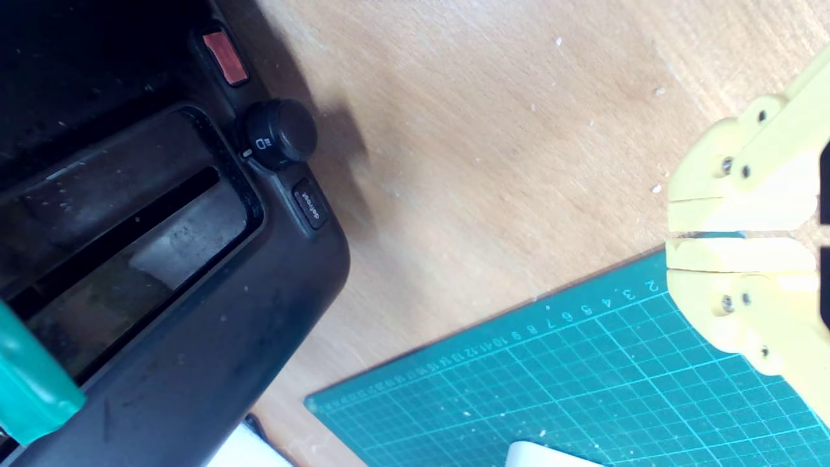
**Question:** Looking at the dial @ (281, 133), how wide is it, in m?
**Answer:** 0.041 m

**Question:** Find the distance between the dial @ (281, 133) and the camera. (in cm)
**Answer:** 25.3 cm

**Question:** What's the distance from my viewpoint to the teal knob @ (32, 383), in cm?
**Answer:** 13.9 cm

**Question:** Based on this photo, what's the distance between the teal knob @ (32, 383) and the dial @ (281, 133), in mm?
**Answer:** 156 mm

